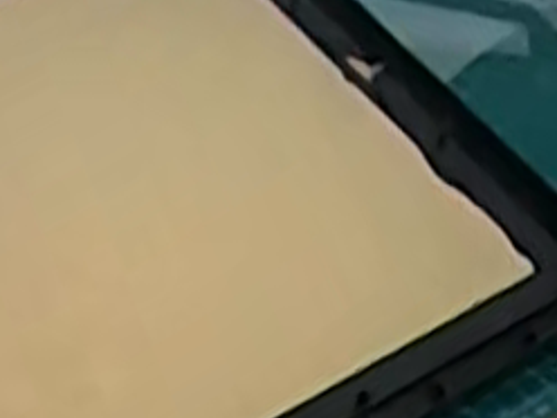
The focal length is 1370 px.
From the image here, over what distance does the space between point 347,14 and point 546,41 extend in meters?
0.12

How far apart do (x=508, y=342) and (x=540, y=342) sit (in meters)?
0.01

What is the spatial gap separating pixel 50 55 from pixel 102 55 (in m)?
0.03

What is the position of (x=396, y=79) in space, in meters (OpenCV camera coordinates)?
(0.048, -0.053, 0.568)

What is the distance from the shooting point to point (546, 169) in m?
0.57

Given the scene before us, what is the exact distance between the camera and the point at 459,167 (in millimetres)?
530

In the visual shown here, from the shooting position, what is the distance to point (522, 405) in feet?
1.57

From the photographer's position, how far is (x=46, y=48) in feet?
1.89

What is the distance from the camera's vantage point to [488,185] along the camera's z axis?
0.53m

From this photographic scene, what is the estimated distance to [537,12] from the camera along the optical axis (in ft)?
2.11

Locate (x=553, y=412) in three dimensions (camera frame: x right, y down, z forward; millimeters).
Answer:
(93, 69, 481)

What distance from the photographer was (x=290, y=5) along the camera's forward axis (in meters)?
0.58

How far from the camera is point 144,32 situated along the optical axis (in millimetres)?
572

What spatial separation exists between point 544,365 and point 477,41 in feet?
0.66

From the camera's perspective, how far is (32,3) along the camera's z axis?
583mm

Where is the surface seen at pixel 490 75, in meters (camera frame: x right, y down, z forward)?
(0.094, -0.060, 0.624)

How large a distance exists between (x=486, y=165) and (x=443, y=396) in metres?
0.10

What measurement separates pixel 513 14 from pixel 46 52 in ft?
0.72
